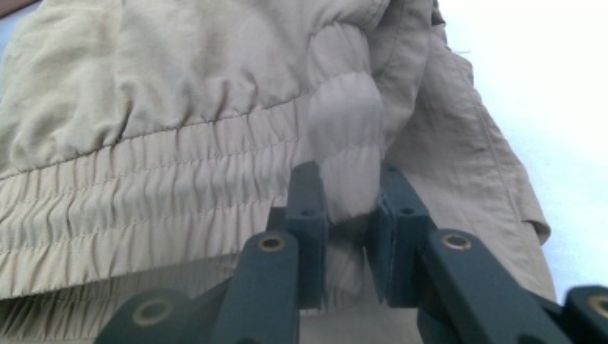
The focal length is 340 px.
1. How far is the spot at pixel <477, 108> from me, looking through this camera? A rough figure will do. Don't use digits.
One hundred sixty-three millimetres
2. Looking at this photo, what's the depth of the spot at pixel <447, 274>? A rough figure will do. Don't use digits.
Sixty millimetres
3. how far is the spot at pixel <52, 158> from the spot at pixel <479, 268> in real life
A rough figure will do. Don't use digits.
One hundred ninety-six millimetres
